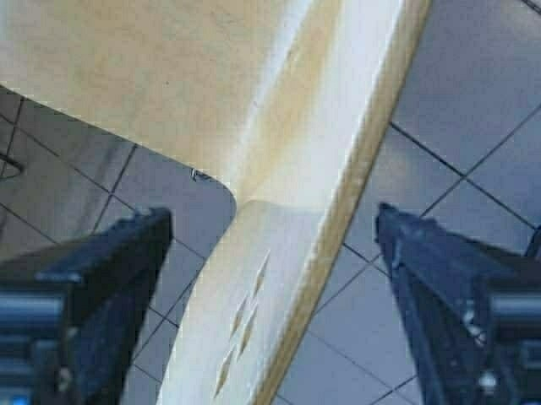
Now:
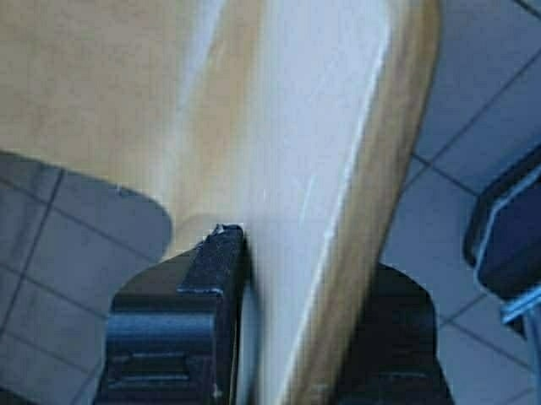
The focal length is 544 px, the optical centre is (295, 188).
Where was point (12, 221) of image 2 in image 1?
[77, 206]
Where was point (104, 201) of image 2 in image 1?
[160, 192]
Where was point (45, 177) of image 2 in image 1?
[110, 167]
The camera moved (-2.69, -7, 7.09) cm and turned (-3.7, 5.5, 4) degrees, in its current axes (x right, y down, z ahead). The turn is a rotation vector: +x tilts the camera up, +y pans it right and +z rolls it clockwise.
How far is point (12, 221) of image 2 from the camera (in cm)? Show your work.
Match in image 1: (77, 206)
Lens distortion: small
With the camera's turn undone = (77, 206) rotated by (3.7, -5.5, -4) degrees = (15, 189)
Shift in y = 189 − 221 = -32 px
Pixels from centre = 189 − 188 = 1 px
Depth = (focal length × move down − pixels from centre × move ahead) ÷ shift = (544 × (-7) − 1 × 7.09) ÷ (-32) = (-3808 − 7.09) ÷ (-32) = -3815.09 ÷ (-32) = 119.2 cm
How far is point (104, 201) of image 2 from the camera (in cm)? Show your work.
Match in image 1: (160, 192)
Lens distortion: small
With the camera's turn undone = (160, 192) rotated by (3.7, -5.5, -4) degrees = (102, 168)
Shift in y = 168 − 201 = -33 px
Pixels from centre = 168 − 188 = -20 px
Depth = (focal length × move down − pixels from centre × move ahead) ÷ shift = (544 × (-7) − (-20) × 7.09) ÷ (-33) = (-3808 − (-141.8)) ÷ (-33) = -3666.2 ÷ (-33) = 111.1 cm
